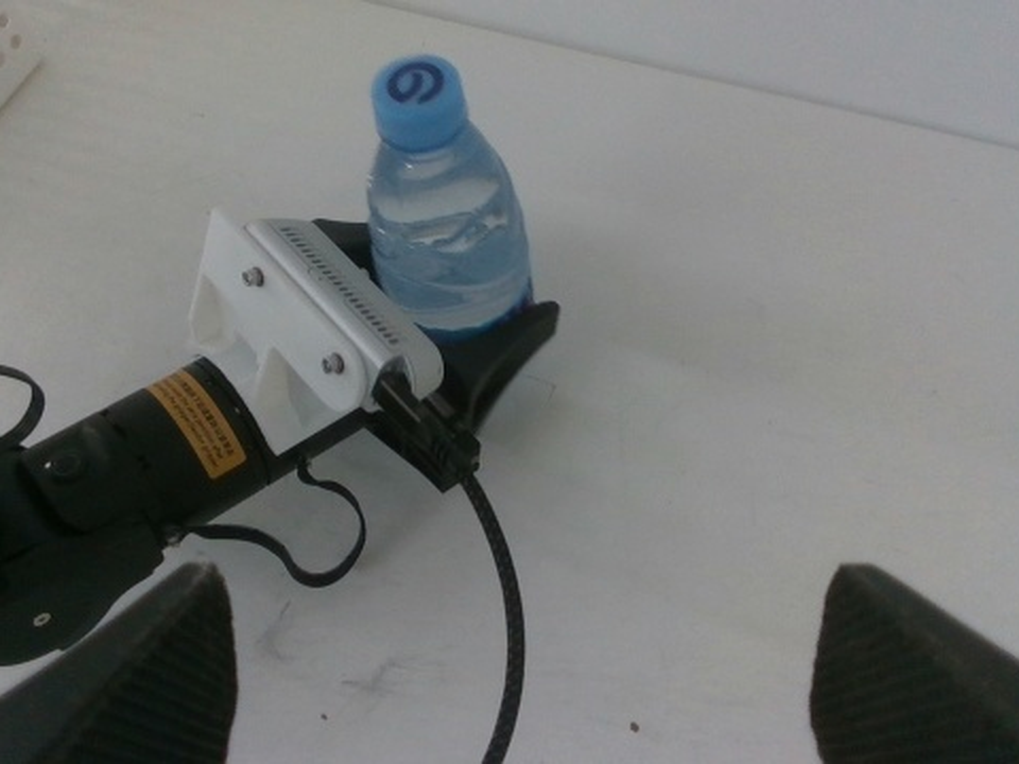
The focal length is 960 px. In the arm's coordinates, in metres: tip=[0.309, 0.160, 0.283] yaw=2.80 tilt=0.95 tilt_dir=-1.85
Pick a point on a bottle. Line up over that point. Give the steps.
Bottle: pixel (444, 221)
Going straight down, the gripper lands: below the picture
Offset right in the picture ~ -0.026 m
Offset up in the picture ~ 0.196 m
Picture right, in the arm's axes = (cos(yaw), sin(yaw)) = (cos(2.80), sin(2.80)) = (-0.942, 0.335)
Picture up, in the arm's axes = (-sin(yaw), cos(yaw)) = (-0.335, -0.942)
Move = offset right * picture right + offset up * picture up = -0.026 * (-0.942, 0.335) + 0.196 * (-0.335, -0.942) = (-0.041, -0.193) m
New position = tip + move = (0.309, 0.160) + (-0.041, -0.193) = (0.268, -0.033) m
Length of the move = sqrt((-0.041)**2 + (-0.193)**2) = 0.197 m
Lined up before moving (within 0.02 m)? 0.197 >= 0.02, so no
